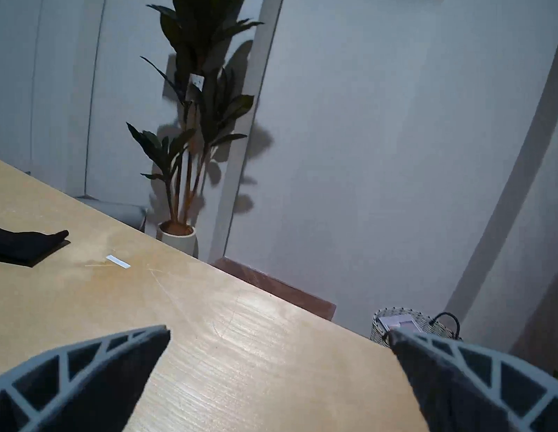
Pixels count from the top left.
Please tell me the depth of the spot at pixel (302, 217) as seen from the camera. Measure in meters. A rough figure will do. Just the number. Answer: 1.9
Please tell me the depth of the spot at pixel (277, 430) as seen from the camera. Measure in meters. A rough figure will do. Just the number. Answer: 0.3
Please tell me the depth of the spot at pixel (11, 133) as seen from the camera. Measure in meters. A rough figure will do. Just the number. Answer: 2.3
